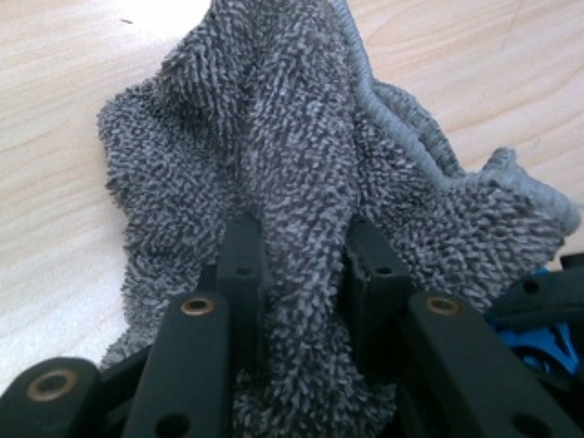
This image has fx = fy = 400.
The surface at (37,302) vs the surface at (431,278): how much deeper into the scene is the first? Around 22 millimetres deeper.
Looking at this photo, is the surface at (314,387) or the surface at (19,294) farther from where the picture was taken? The surface at (19,294) sits farther back.
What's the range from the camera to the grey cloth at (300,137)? Its depth is about 88 millimetres.
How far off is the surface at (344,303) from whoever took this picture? Depth: 81 millimetres.
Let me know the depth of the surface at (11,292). Depth: 107 millimetres.
